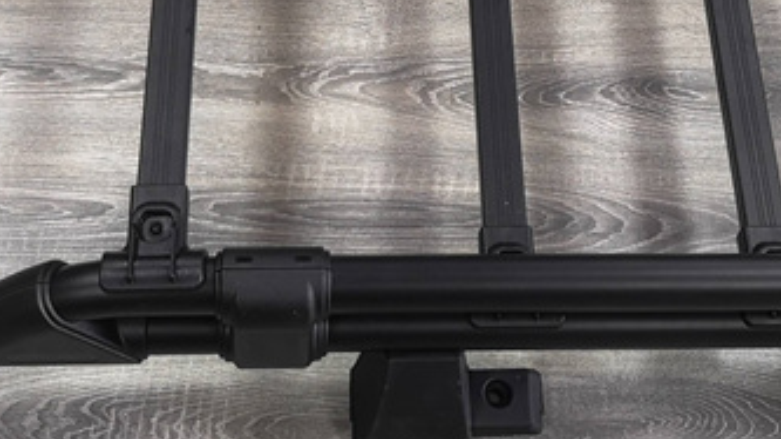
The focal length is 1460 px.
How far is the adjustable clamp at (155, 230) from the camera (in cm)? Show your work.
Edges: (155, 185), (155, 289)
True size ≈ 9.3 cm
Apparent size = 289 - 185 = 104 px
Distance = focal length × true size / apparent size = 1460 × 9.3 / 104 = 130.6 cm
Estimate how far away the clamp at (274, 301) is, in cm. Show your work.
Edges: (274, 247), (274, 369)
True size ≈ 11.1 cm
Apparent size = 369 - 247 = 122 px
Distance = focal length × true size / apparent size = 1460 × 11.1 / 122 = 132.8 cm
